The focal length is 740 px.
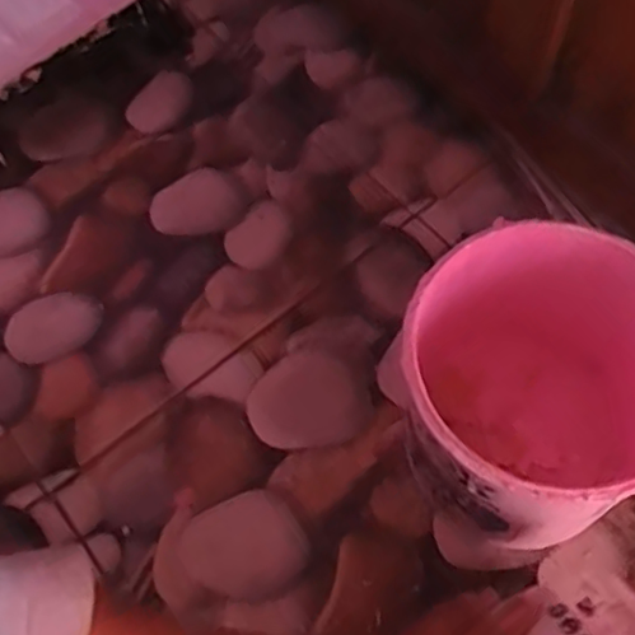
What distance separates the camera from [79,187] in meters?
0.77

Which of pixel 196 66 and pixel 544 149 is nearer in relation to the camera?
pixel 544 149

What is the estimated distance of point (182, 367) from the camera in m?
0.66

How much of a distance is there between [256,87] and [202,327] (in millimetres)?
283

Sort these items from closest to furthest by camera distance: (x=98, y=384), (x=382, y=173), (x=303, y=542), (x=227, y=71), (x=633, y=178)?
(x=633, y=178), (x=303, y=542), (x=98, y=384), (x=382, y=173), (x=227, y=71)

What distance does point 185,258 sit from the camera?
0.72 m

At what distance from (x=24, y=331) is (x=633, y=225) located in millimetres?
539

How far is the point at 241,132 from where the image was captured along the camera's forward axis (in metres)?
0.76

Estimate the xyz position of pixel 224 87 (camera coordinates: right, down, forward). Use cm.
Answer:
(-10.0, -24.8, 79.5)

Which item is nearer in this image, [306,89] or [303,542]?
[303,542]

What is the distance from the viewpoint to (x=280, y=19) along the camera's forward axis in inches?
32.74

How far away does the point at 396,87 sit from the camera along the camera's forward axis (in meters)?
0.76

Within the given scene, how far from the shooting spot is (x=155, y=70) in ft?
2.63

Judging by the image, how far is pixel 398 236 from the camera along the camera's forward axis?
2.291 feet

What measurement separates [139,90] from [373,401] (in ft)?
1.41

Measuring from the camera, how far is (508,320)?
0.58m

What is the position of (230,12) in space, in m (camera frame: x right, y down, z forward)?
(-0.099, -0.349, 0.839)

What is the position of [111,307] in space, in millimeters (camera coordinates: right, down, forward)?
(-190, -10, 699)

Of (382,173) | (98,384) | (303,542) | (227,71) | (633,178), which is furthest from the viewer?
(227,71)

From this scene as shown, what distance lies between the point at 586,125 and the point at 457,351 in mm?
203

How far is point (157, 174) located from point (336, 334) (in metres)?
0.26

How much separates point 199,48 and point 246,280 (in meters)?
0.30

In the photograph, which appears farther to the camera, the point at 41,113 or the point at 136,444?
the point at 41,113
